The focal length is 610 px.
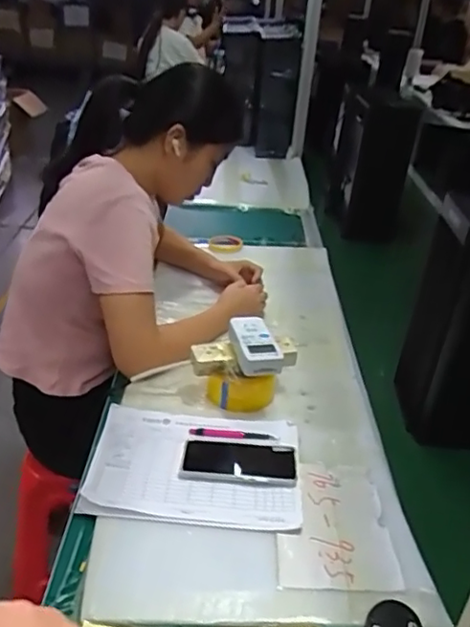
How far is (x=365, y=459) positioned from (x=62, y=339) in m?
0.586

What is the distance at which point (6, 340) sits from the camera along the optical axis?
114.6 cm

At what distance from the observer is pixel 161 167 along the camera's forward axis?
44.26 inches

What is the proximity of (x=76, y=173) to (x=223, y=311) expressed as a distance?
1.293 feet

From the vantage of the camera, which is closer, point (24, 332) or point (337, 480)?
point (337, 480)

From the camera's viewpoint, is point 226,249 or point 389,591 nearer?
point 389,591

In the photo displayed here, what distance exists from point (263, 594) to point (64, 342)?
2.043 ft

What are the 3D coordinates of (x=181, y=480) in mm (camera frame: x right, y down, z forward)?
(-74, 230, 825)

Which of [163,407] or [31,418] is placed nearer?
[163,407]

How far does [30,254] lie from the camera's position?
42.46 inches

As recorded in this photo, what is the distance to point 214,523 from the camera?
2.524 ft

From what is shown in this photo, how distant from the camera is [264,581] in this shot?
70.2cm

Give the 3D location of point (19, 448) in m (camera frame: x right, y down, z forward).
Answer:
(-0.693, 0.434, 1.913)

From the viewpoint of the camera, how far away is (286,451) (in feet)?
2.910

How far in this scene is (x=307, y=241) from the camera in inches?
68.33

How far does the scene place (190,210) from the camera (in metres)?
1.936

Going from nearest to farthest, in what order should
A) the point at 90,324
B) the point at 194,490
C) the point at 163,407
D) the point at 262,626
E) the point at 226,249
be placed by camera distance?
the point at 262,626 → the point at 194,490 → the point at 163,407 → the point at 90,324 → the point at 226,249

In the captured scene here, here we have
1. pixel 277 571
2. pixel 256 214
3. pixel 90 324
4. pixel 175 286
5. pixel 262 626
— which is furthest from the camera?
pixel 256 214

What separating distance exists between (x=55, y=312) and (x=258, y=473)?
0.499 m

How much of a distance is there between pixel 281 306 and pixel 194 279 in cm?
22.2

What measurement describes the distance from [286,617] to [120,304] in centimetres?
55.5

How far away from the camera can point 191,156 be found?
1105 millimetres

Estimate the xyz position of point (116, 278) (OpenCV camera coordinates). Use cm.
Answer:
(-19.8, -5.9, 100.5)
